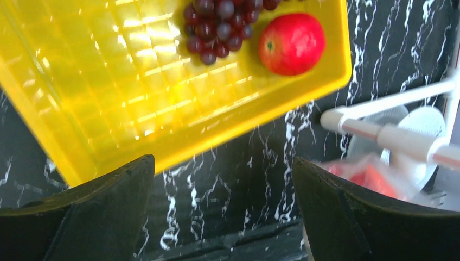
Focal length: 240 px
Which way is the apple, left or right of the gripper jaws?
Right.
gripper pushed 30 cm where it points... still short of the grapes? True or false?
False.
